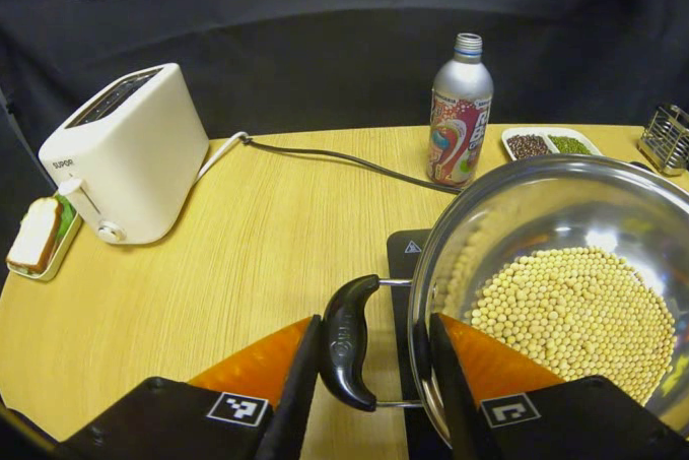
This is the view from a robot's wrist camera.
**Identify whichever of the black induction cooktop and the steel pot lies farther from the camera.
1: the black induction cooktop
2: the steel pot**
1

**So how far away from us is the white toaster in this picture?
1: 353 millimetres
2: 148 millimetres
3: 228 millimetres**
3

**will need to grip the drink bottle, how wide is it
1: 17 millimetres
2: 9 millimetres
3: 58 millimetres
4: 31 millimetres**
3

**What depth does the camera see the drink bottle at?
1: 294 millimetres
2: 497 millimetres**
1

